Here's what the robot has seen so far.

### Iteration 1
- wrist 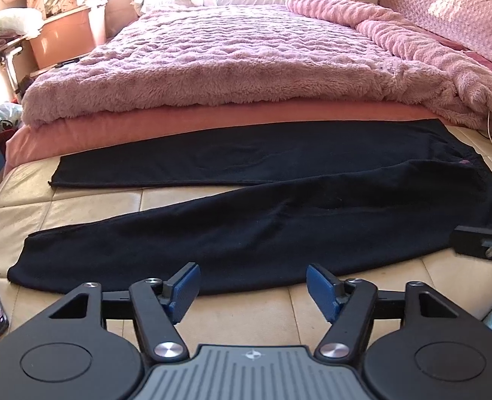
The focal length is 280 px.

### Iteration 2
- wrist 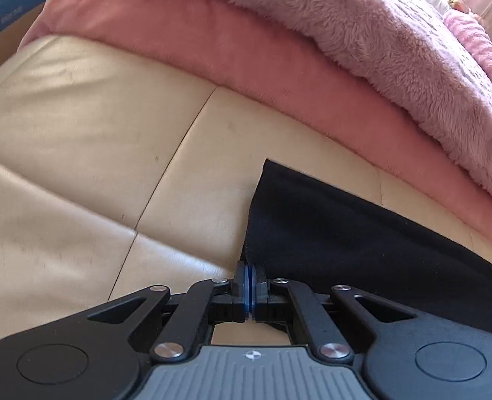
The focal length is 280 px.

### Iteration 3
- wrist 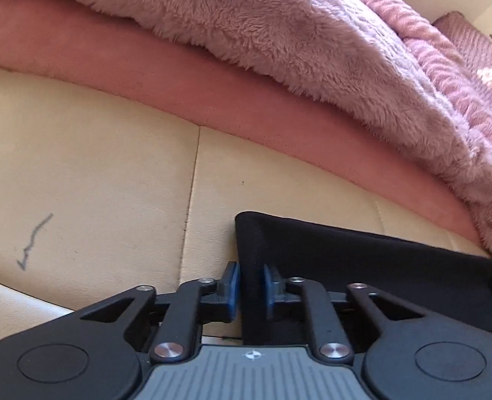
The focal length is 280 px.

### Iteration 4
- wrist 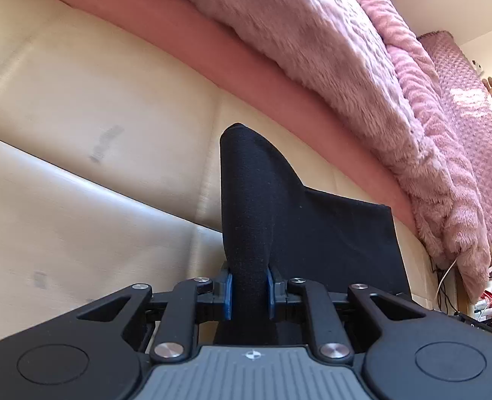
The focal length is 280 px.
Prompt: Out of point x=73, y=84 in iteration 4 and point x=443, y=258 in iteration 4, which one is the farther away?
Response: Point x=443, y=258 in iteration 4

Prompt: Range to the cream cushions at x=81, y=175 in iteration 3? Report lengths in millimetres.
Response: 154 mm

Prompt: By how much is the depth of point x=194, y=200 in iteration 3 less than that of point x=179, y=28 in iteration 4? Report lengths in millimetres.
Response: 75 mm

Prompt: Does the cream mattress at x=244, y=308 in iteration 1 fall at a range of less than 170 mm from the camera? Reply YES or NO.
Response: NO

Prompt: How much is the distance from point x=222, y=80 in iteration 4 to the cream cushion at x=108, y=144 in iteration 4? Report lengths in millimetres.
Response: 156 mm

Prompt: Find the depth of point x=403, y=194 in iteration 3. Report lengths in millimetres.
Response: 339 mm

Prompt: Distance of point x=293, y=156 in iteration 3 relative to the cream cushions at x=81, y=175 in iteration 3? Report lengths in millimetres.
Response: 185 mm

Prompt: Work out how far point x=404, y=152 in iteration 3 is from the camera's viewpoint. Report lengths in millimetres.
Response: 360 mm

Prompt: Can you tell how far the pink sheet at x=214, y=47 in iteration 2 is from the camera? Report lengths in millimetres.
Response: 294 mm

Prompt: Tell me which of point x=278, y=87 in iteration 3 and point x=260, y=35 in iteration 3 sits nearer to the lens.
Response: Point x=260, y=35 in iteration 3

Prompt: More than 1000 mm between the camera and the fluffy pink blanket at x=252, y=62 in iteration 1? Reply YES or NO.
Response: NO

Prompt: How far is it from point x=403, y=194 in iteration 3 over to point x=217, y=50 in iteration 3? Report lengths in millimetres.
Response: 291 mm

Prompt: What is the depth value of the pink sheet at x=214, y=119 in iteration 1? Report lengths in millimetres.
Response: 592 mm

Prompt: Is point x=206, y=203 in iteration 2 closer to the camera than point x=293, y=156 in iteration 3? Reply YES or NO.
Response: YES

